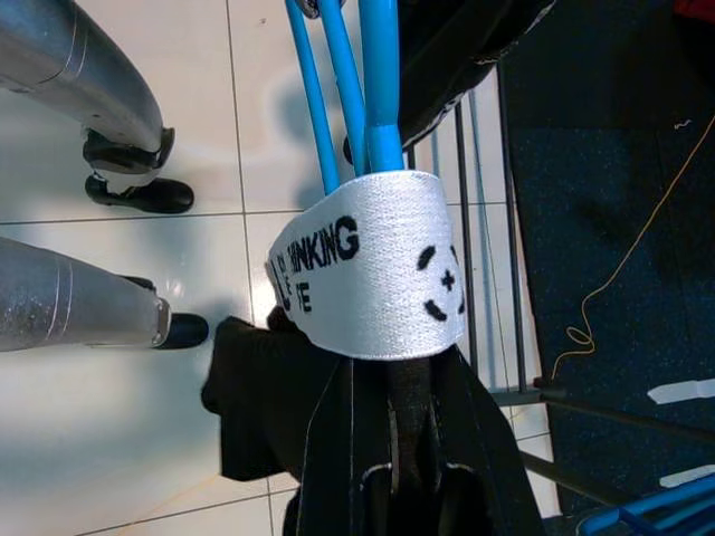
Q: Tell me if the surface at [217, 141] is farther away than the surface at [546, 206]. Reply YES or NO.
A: NO
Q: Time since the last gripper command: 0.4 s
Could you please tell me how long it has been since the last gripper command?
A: 0.4 s
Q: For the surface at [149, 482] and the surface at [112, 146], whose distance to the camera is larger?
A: the surface at [149, 482]
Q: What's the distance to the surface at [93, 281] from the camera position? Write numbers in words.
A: three hundred eighty-seven millimetres
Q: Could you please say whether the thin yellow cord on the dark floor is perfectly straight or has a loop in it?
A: The yellow cord has a small loop near one end.
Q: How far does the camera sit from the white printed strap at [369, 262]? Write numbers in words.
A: seventy-three millimetres
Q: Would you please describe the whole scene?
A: The camera looks down past a black gripper at a white band with black printing and some bright blue bars. Below is a pale tiled floor, with two grey leg-like shapes ending in black feet on the left. On the right there are dark thin bars and a dark floor area with a thin yellow cord lying on it.
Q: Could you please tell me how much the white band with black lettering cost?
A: I can't tell what the band cost from this photo.
